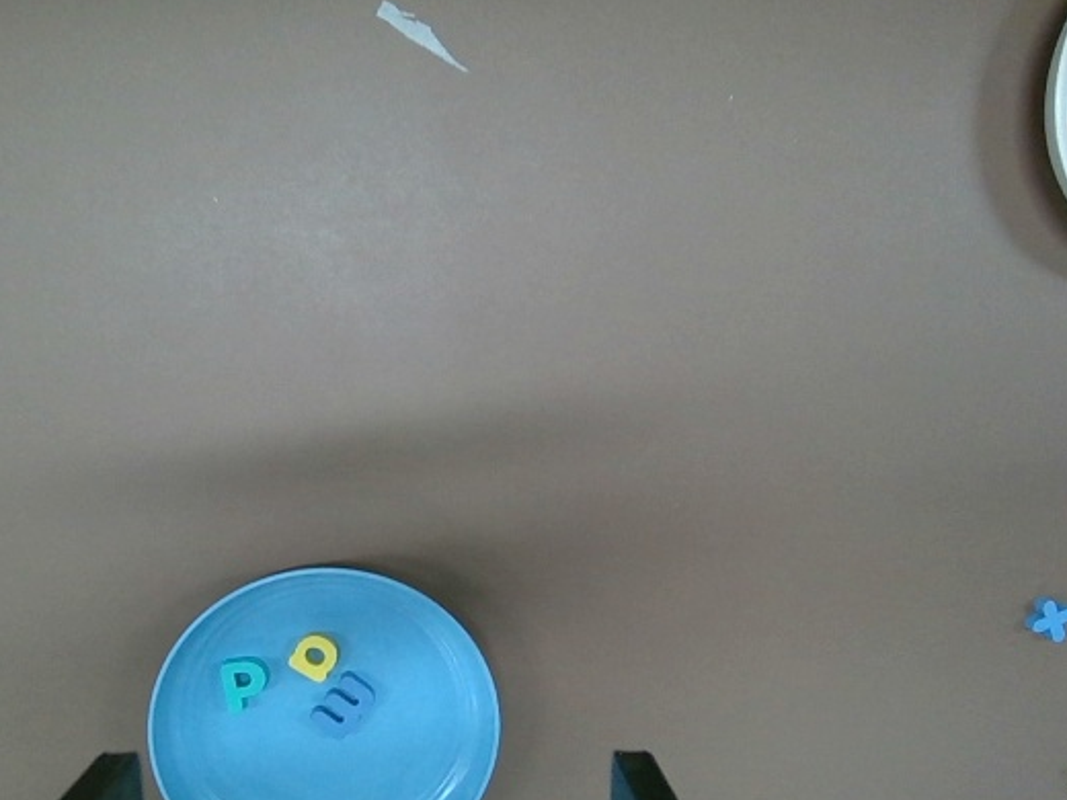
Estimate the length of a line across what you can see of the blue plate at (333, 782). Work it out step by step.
Real size ≈ 19.7 cm
Edge pixels: (150, 728), (499, 728)
Size in the image = 499 - 150 = 349 px
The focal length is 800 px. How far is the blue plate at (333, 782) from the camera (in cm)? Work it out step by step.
Depth = focal length × real size / size in the image = 800 × 19.7 / 349 = 45.2 cm
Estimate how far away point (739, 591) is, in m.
0.480
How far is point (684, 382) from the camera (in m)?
0.453
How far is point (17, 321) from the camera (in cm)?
41.8
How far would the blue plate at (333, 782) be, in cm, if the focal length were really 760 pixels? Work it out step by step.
Depth = focal length × real size / size in the image = 760 × 19.7 / 349 = 42.9 cm
